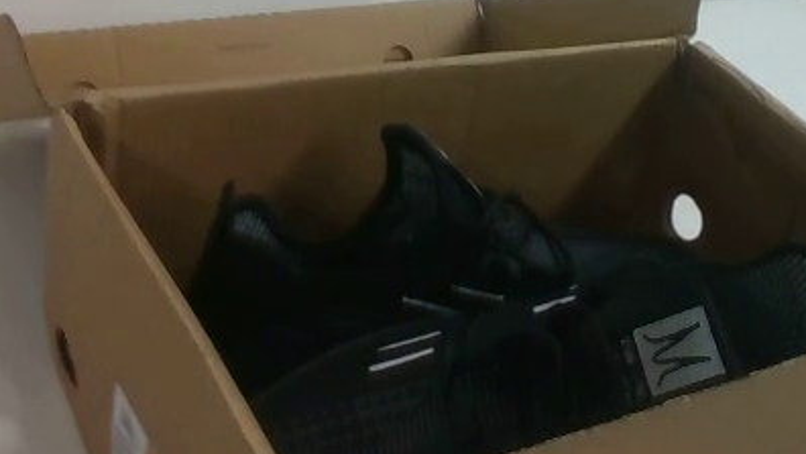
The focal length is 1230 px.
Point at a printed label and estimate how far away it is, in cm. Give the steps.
Position in the image: (676, 347)
Edges: (641, 365), (714, 339)
Span in the image = √((714 − 641)² + (365 − 339)²) = 77 px
Actual span ≈ 2.7 cm
Depth = focal length × actual span / span in the image = 1230 × 2.7 / 77 = 43.1 cm
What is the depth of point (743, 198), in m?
0.61
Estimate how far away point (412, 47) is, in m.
0.78
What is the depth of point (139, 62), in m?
0.69
